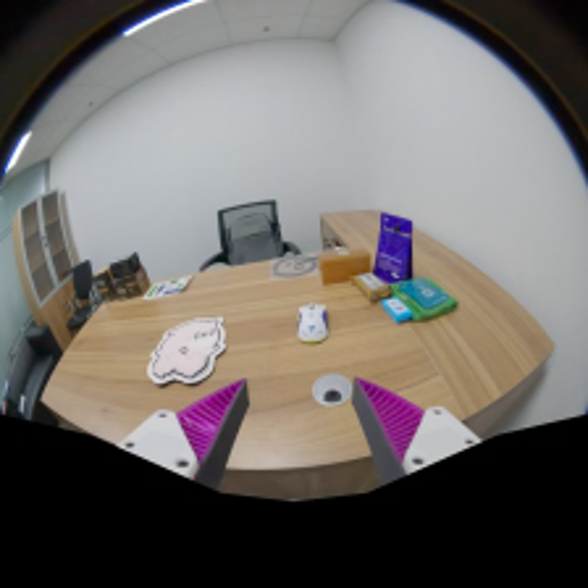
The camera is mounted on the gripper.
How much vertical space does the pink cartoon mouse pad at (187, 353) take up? Around 1.8 centimetres.
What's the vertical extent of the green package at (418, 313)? Around 2.7 centimetres.
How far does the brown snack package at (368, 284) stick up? Around 3.5 centimetres.
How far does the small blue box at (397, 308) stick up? Around 2.3 centimetres.
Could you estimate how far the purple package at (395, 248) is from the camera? Around 58.2 centimetres.
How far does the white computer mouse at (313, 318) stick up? Around 3.5 centimetres.
